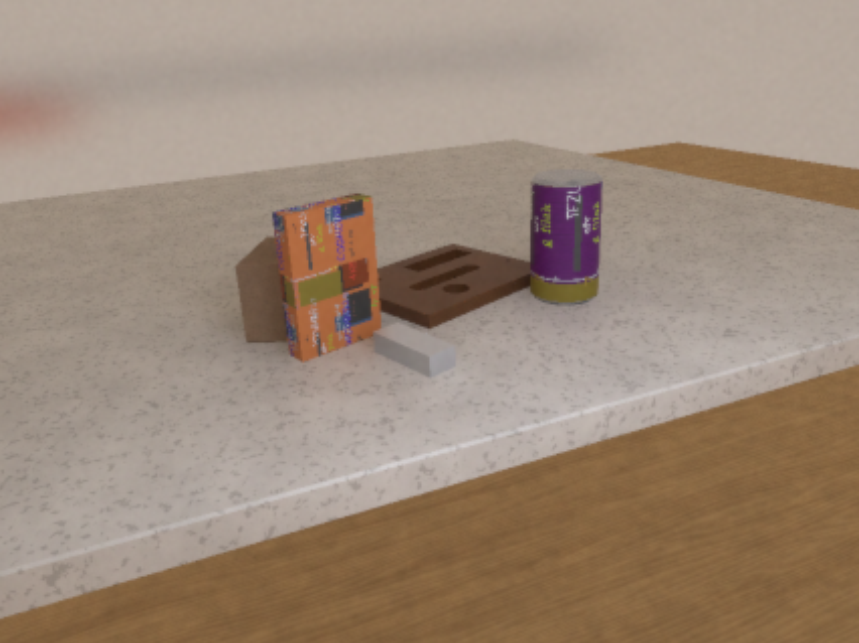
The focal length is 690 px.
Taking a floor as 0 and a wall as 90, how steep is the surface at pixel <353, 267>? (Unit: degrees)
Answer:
90 deg
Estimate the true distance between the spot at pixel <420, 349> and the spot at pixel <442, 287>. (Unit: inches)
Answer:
6 inches
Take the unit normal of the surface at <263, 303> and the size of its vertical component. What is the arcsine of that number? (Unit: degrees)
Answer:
0 deg
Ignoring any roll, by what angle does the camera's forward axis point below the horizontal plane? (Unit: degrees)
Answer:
23 deg
